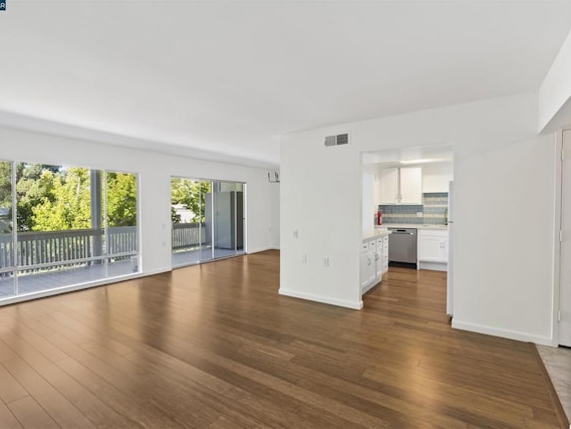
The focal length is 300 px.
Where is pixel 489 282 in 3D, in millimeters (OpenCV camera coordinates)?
(2345, 786, 3418)

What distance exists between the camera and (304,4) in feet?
5.85

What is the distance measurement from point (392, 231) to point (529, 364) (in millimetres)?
4437

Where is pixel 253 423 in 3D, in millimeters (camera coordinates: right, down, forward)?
(-222, 1442, 2048)

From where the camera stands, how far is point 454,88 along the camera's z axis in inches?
121

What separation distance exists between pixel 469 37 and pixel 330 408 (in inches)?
113

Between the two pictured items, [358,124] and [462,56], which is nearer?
[462,56]

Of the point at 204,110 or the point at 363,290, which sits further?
the point at 363,290

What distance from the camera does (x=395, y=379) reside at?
2558 mm

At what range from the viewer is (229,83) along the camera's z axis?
2958 millimetres

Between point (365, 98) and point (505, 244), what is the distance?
2258mm

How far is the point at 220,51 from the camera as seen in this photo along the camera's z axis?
234cm

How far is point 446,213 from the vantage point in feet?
23.3

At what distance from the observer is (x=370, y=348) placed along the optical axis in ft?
10.3

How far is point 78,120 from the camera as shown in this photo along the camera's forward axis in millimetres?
4136

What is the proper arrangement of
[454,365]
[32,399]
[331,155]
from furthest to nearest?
[331,155]
[454,365]
[32,399]

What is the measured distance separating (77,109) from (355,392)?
172 inches

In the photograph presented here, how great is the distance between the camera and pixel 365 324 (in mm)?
3777

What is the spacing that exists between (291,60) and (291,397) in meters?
2.72

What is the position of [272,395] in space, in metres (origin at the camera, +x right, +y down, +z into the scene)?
(-0.10, 1.43, 2.35)

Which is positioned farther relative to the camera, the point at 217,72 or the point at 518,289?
the point at 518,289

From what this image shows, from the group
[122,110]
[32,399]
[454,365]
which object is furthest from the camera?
[122,110]

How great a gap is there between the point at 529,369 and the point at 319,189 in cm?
313
